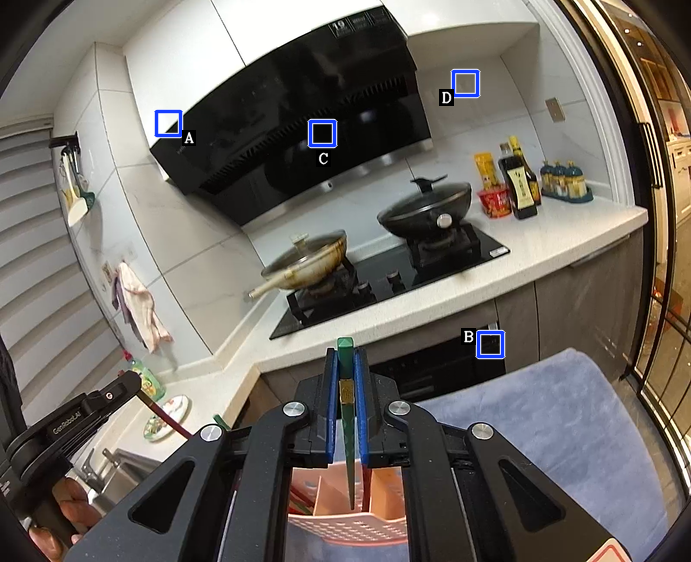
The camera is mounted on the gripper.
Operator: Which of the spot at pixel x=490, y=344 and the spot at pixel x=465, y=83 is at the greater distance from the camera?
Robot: The spot at pixel x=465, y=83
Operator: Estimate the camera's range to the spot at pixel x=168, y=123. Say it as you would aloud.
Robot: Sixty-three centimetres
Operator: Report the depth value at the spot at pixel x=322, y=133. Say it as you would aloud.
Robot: Eighty-three centimetres
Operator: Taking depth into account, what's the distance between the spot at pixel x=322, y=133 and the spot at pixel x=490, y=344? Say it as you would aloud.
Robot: Eighty-seven centimetres
